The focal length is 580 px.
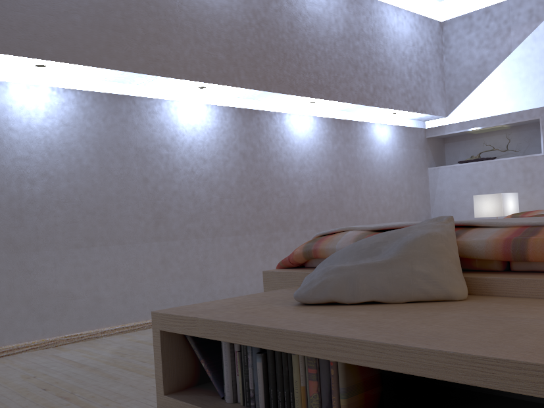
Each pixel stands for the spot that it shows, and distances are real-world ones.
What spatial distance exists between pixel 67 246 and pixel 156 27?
4.12 feet

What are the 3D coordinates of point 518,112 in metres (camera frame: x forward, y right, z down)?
(4.64, 1.95, -0.72)

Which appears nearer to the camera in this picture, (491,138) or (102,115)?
(102,115)

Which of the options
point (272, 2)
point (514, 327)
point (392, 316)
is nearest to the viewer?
point (514, 327)

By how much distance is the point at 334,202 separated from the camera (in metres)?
4.37

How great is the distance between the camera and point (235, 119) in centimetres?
379

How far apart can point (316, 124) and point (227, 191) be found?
99 centimetres

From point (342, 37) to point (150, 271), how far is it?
2.18 m

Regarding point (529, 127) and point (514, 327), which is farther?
point (529, 127)

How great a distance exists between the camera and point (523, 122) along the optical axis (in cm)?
476

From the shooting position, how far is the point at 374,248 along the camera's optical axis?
178 centimetres

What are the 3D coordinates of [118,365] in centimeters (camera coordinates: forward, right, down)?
(240, -63, 67)

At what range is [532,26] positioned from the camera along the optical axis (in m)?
4.54

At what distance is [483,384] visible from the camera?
0.97 meters

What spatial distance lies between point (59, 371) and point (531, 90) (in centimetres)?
395

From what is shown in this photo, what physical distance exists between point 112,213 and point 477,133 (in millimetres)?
3363

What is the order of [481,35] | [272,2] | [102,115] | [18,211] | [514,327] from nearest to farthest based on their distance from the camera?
1. [514,327]
2. [18,211]
3. [102,115]
4. [272,2]
5. [481,35]

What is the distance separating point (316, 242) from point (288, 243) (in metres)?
1.76

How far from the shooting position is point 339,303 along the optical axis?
169 cm

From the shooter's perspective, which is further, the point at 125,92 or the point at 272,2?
the point at 272,2

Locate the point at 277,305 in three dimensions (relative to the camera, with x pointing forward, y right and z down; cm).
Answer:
(171, 2, 30)

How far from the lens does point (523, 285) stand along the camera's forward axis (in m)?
1.57

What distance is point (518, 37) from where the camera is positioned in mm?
4628
